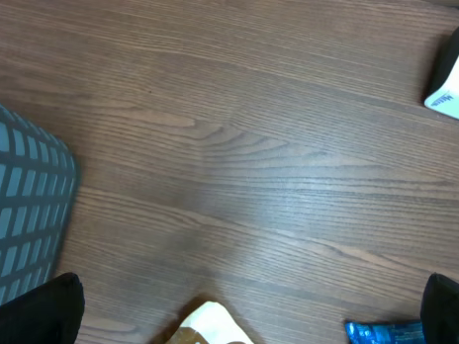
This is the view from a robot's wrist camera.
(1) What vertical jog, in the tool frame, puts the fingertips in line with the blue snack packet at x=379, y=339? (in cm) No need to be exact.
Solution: The gripper's vertical error to the blue snack packet at x=379, y=339, expressed in its own frame, is 30 centimetres down.
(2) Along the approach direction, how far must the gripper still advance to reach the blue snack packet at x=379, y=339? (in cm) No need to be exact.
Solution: The blue snack packet at x=379, y=339 is 21 centimetres ahead.
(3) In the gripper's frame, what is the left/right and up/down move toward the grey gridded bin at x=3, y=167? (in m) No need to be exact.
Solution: In the tool frame, pointing the fingers straight at the grey gridded bin at x=3, y=167 calls for a shift of 0.19 metres to the left and 0.03 metres down.
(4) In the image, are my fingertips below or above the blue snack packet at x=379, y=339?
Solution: In the image, the fingertips are above the blue snack packet at x=379, y=339.
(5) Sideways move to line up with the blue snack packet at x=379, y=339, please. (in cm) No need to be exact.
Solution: 17 centimetres to the right to line up with the blue snack packet at x=379, y=339.
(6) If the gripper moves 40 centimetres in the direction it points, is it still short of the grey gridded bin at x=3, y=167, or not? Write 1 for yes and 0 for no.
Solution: 0
